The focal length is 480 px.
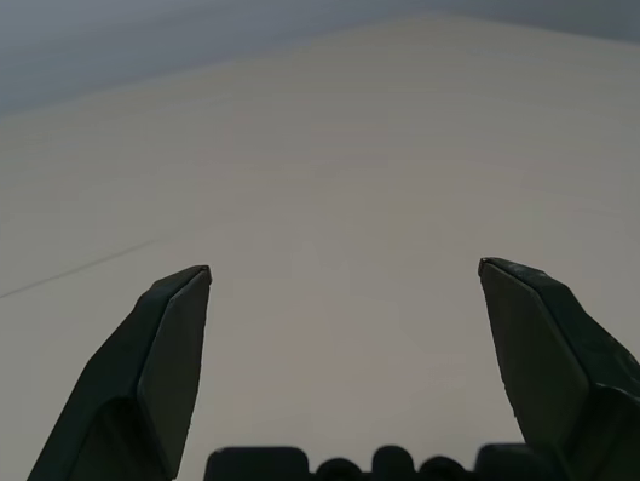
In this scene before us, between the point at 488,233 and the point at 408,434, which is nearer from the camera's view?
the point at 408,434

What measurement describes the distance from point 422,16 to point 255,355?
94.0cm

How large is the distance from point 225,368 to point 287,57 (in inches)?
29.67

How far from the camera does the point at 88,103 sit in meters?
0.792

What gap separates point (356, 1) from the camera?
95.8 cm

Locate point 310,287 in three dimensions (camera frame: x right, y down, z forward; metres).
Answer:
(-0.007, 0.034, 0.344)

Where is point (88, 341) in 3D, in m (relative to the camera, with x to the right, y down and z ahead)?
(-0.158, 0.069, 0.318)

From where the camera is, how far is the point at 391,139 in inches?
21.62

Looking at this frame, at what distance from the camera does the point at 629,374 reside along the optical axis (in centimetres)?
7.5

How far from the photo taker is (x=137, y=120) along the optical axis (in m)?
0.695

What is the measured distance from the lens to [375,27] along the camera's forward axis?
1033mm

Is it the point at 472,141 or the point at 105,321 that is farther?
the point at 472,141

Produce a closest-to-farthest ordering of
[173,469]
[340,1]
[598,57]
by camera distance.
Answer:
1. [173,469]
2. [598,57]
3. [340,1]

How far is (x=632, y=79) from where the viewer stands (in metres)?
0.648

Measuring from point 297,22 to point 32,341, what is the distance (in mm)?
790

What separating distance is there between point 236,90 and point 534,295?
744mm

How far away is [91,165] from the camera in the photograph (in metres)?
0.574

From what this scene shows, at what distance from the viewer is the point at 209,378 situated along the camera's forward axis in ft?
0.926

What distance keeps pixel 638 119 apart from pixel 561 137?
3.98 inches

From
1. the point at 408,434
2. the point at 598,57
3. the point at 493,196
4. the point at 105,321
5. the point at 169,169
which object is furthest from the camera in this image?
the point at 598,57

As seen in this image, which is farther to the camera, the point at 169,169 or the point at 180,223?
the point at 169,169

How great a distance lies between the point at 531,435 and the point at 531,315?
24mm

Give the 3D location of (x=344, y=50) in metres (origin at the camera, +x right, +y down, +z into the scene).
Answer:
(0.045, -0.357, 0.914)
